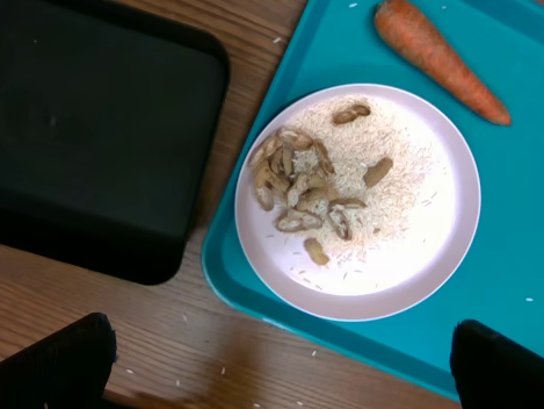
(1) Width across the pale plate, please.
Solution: 0.18m.
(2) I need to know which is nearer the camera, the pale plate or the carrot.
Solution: The carrot.
